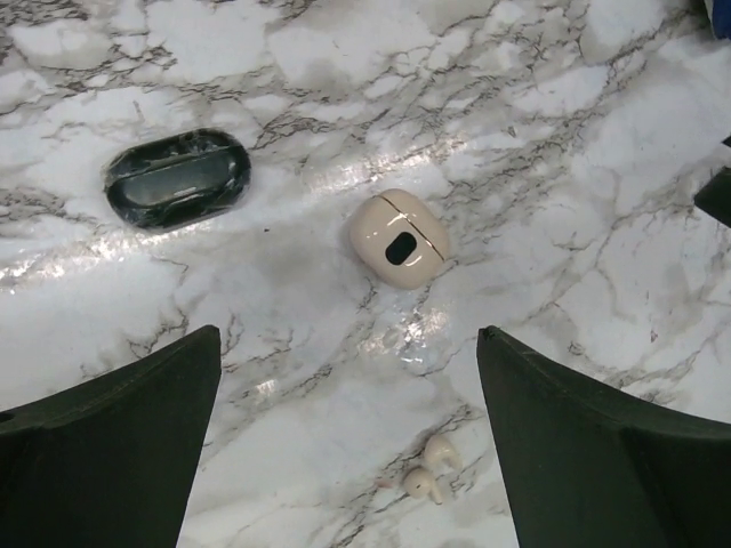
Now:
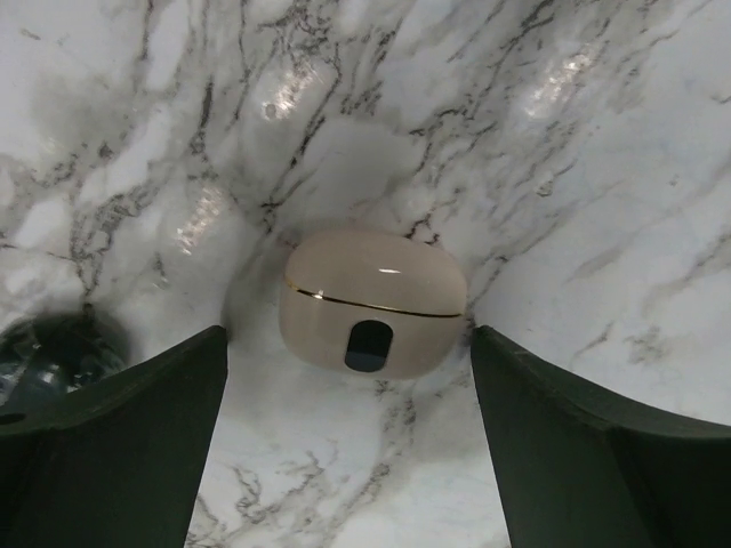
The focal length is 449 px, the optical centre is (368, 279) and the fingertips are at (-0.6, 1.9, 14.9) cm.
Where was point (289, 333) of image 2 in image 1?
[364, 223]
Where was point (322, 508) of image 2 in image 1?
[264, 386]
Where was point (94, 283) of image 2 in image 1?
[262, 146]
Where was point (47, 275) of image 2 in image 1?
[241, 126]
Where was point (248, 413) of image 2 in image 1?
[276, 278]
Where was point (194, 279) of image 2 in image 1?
[315, 179]
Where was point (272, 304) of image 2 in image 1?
[343, 218]
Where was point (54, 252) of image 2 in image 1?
[257, 119]
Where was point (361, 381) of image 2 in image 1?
[357, 292]
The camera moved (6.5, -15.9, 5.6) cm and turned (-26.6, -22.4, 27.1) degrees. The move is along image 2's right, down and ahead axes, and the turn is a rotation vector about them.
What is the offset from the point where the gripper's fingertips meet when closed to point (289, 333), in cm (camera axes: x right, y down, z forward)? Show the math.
In image 1: (364, 223)
Lens distortion: small
Without the rotation = (364, 223) rotated by (26.6, 22.4, -27.1) degrees = (469, -65)
Shift in y = -65 - 333 = -398 px
Pixels from centre = -65 - 279 = -344 px
Depth = (focal length * move down - pixels from centre * move ahead) / shift = (449 * (-15.9) - (-344) * 5.6) / (-398) = (-7139.1 - (-1926.4)) / (-398) = -5212.7 / (-398) = 13.1 cm
Right of the camera = (x - centre x) * depth / focal length = (289 - 368) * 13.1 / 449 = -2.3 cm
Down from the camera = (y - centre y) * depth / focal length = (333 - 279) * 13.1 / 449 = 1.6 cm
Offset = (right, down, depth) - fingertips = (-2.3, 1.6, 13.1) - (-0.6, 1.9, 14.9) = (-1.7, -0.3, -1.8) cm
Would closing now pinch that exact spot? maybe
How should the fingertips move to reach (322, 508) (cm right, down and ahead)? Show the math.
In image 1: (264, 386)
Lens distortion: small
Without the rotation = (264, 386) rotated by (26.6, 22.4, -27.1) degrees = (449, 172)
Shift in y = 172 - 508 = -336 px
Pixels from centre = 172 - 279 = -107 px
Depth = (focal length * move down - pixels from centre * move ahead) / shift = (449 * (-15.9) - (-107) * 5.6) / (-336) = (-7139.1 - (-599.2)) / (-336) = -6539.9 / (-336) = 19.5 cm
Right of the camera ≈ -2.0 cm
Down from the camera ≈ 10.1 cm
Offset = (right, down, depth) - fingertips = (-2.0, 10.1, 19.5) - (-0.6, 1.9, 14.9) = (-1.4, 8.2, 4.6) cm
Would closing now pinch that exact spot? no
